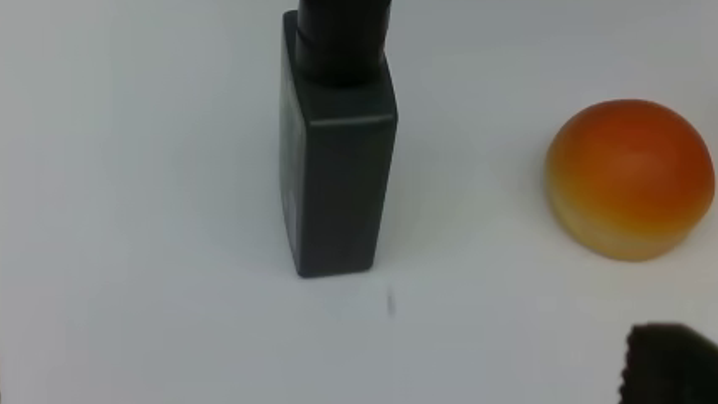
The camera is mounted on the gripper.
Operator: After turning the image 90 degrees clockwise, is the peach-like fruit seen at <633, 180> below or above the pump bottle seen at <338, 142>?
Robot: below
Operator: Suppose the camera faces due south. Is the pump bottle seen at <338, 142> on the west or east side of the peach-like fruit seen at <633, 180>?
Robot: east
